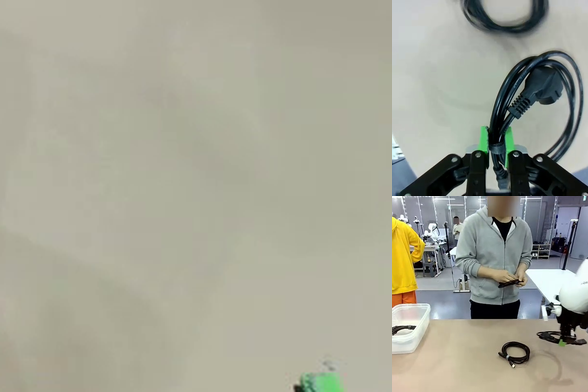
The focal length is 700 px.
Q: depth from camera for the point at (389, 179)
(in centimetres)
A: 41.5 cm from the camera.
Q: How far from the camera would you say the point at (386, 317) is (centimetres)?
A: Somewhere near 39.1 cm.
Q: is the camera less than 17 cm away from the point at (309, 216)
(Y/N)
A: N
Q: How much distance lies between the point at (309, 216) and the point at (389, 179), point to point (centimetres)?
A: Best guess: 5.5 cm.
